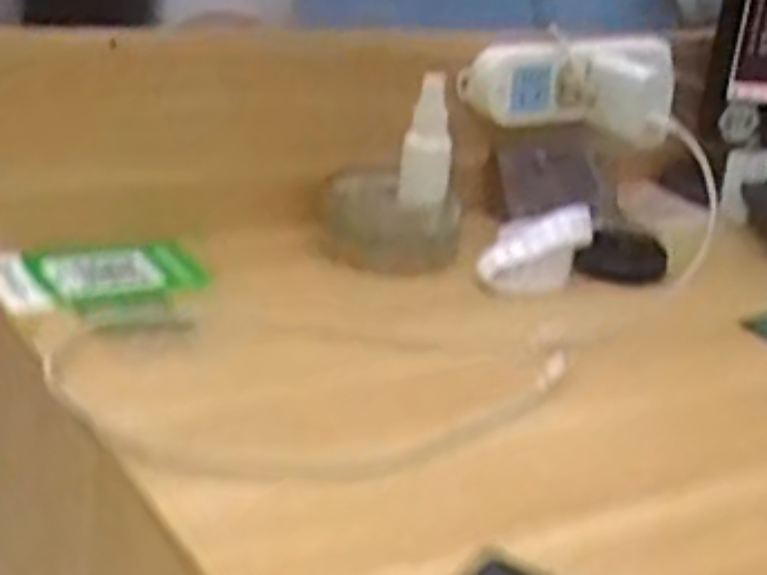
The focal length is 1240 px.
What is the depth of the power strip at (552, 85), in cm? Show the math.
Edges: (455, 86), (675, 86)
Actual span ≈ 16.2 cm
Apparent span = 675 − 455 = 220 px
Depth = focal length × actual span ÷ apparent span = 1240 × 16.2 ÷ 220 = 91.3 cm
